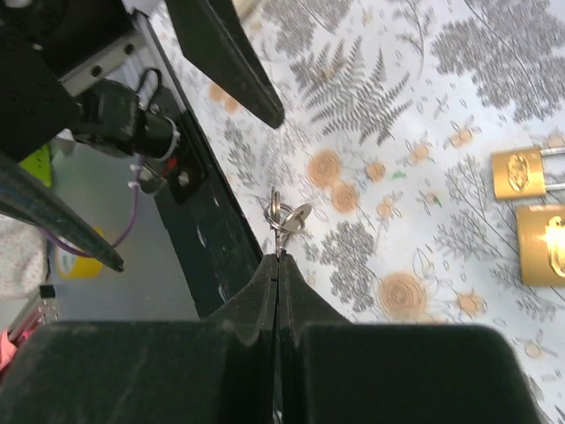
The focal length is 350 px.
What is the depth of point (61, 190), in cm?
76.1
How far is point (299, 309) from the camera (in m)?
0.086
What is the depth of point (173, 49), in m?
0.555
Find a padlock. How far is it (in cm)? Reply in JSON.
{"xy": [540, 223], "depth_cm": 23.6}
